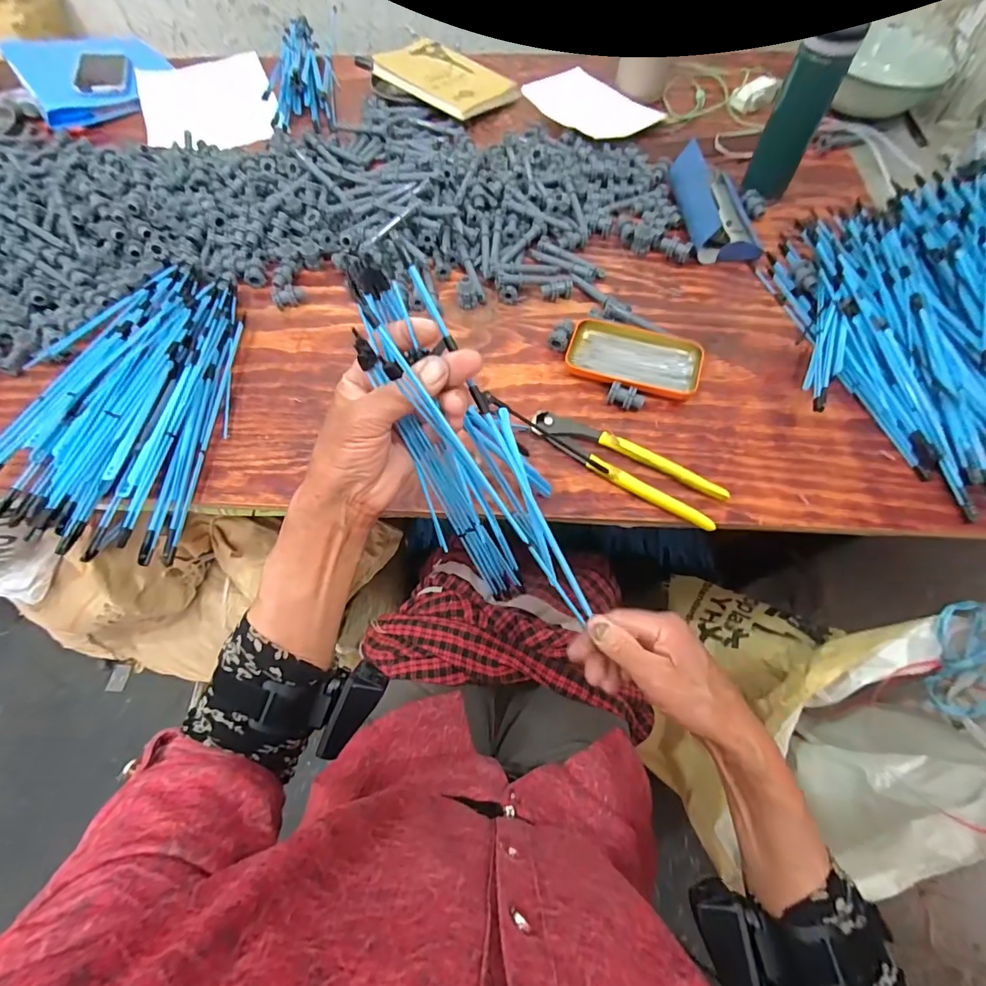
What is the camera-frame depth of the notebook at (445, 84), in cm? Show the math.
Edges: (373, 56), (519, 94)
True size across the line of sight ~ 25.0 cm
Apparent size = sqrt((519 - 373)**2 + (94 - 56)**2) = 151 px
Focal length ~ 470 px
Distance from the camera = focal length * true size / apparent size = 470 * 25.0 / 151 = 77.8 cm
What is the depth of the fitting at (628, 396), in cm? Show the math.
Edges: (607, 391), (644, 404)
True size across the line of sight ~ 4.1 cm
Apparent size = sqrt((644 - 607)**2 + (404 - 391)**2) = 39 px
Distance from the camera = focal length * true size / apparent size = 470 * 4.1 / 39 = 49.4 cm
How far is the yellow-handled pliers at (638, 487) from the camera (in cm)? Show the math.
Edges: (541, 411), (720, 500)
True size across the line of sight ~ 20.1 cm
Apparent size = sqrt((720 - 541)**2 + (500 - 411)**2) = 200 px
Distance from the camera = focal length * true size / apparent size = 470 * 20.1 / 200 = 47.2 cm
